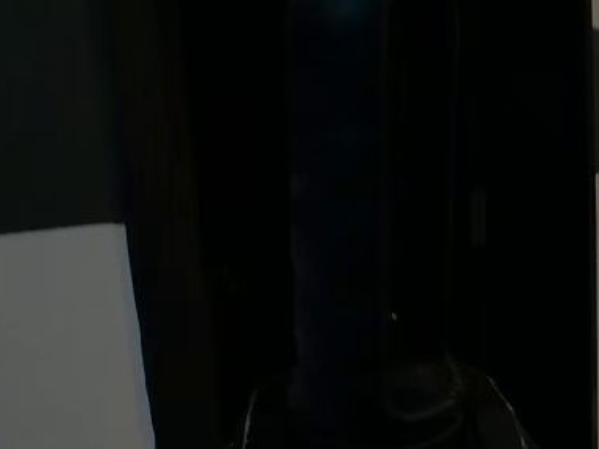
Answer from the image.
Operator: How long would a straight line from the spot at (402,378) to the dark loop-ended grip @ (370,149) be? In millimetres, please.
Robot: about 27 mm
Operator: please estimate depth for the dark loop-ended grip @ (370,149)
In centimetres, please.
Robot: about 6.4 cm
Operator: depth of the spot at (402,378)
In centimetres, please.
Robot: about 7.3 cm
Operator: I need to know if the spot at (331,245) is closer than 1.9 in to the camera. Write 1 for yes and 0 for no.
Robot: 0
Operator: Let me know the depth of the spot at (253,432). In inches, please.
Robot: about 3.0 in
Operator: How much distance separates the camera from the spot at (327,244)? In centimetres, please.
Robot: about 6.7 cm
